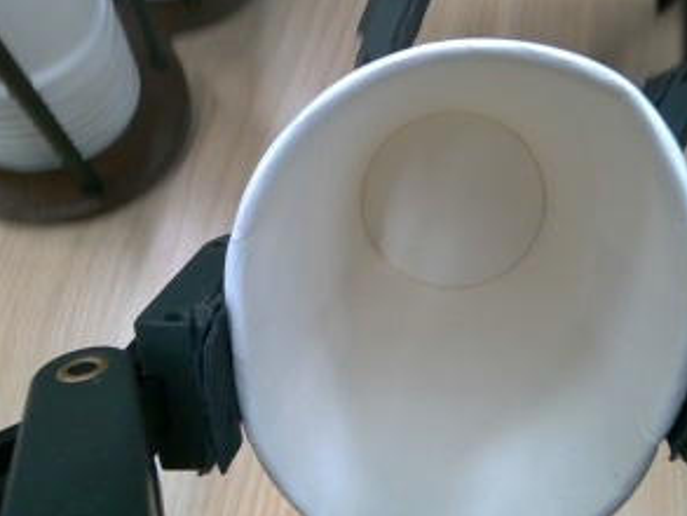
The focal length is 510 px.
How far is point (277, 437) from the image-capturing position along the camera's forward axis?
8.4 cm

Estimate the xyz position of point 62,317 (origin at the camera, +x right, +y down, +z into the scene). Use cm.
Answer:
(-10.6, 2.3, 19.9)

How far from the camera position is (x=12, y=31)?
152 millimetres

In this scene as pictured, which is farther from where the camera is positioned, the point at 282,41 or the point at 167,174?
the point at 282,41

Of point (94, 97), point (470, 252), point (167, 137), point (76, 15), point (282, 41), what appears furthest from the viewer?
point (282, 41)

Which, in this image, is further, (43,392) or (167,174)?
(167,174)

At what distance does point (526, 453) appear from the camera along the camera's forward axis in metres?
0.086

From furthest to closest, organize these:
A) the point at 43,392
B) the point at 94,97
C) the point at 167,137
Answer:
the point at 167,137 > the point at 94,97 > the point at 43,392

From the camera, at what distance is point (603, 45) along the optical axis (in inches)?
10.84

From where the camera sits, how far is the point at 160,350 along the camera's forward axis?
7.2cm

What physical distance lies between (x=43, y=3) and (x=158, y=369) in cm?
13.7

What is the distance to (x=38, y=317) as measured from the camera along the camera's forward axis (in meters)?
0.198

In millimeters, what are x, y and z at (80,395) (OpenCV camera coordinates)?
(-32, 17, 65)

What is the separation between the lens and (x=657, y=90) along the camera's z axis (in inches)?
4.88

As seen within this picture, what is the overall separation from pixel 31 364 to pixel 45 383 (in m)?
0.148

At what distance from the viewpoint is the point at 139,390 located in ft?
0.223

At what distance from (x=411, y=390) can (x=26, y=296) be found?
16.6 centimetres

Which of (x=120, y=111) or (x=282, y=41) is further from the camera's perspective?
(x=282, y=41)

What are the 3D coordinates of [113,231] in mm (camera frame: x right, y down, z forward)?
(-93, -11, 212)

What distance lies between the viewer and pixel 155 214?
216 millimetres

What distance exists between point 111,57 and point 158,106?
3.2 centimetres

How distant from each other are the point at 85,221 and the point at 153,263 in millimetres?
33

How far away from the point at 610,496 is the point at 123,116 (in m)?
0.209
